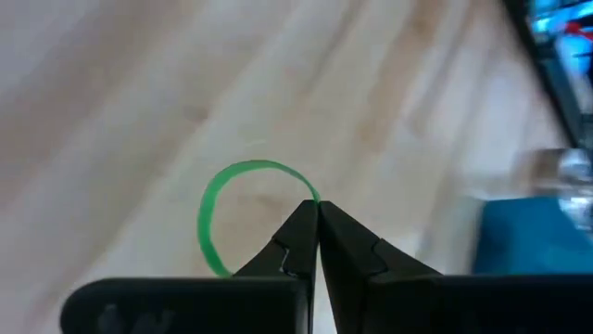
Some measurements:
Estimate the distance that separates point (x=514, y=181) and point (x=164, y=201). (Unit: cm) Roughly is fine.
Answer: 46cm
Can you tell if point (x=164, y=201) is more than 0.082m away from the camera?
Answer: Yep
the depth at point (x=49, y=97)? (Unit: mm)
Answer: 137mm
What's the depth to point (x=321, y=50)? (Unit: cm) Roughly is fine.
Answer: 23cm
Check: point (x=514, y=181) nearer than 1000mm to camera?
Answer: Yep
